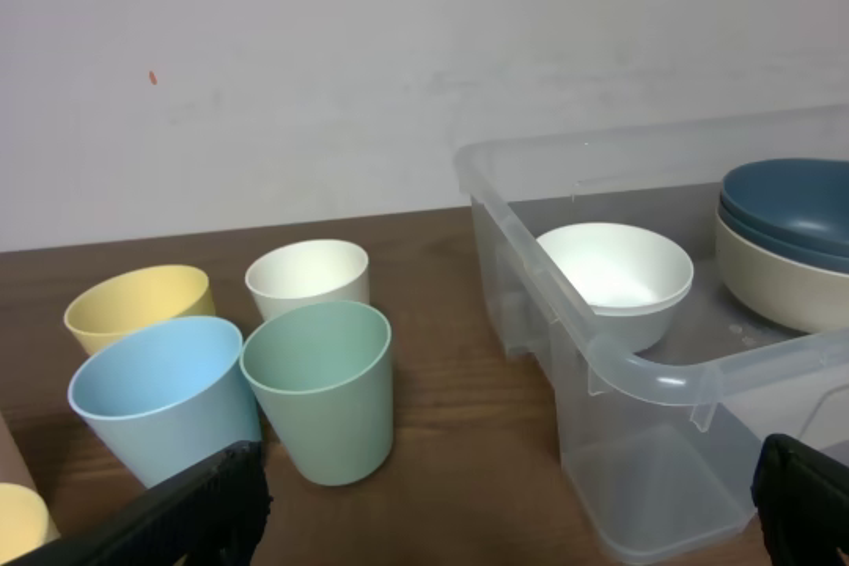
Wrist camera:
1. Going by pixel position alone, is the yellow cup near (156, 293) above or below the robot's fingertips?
The yellow cup near (156, 293) appears above the robot's fingertips in the photo.
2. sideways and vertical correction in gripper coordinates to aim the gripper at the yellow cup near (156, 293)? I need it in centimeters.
Shift 22.8 centimeters left and 8.1 centimeters down.
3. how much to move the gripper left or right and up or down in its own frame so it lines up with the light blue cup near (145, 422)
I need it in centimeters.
Go 16.0 centimeters left and 8.5 centimeters down.
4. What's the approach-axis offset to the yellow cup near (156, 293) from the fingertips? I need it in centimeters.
Around 22.8 centimeters to go.
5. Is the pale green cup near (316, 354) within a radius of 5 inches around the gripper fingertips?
no
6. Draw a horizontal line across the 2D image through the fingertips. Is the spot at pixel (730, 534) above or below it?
In the 2D image, the spot at pixel (730, 534) is below the fingertips.
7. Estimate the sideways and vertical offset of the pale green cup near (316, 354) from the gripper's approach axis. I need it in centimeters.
You'd move 11.1 centimeters left and 10.2 centimeters down.
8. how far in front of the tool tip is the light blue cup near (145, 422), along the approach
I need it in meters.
0.107 meters more.
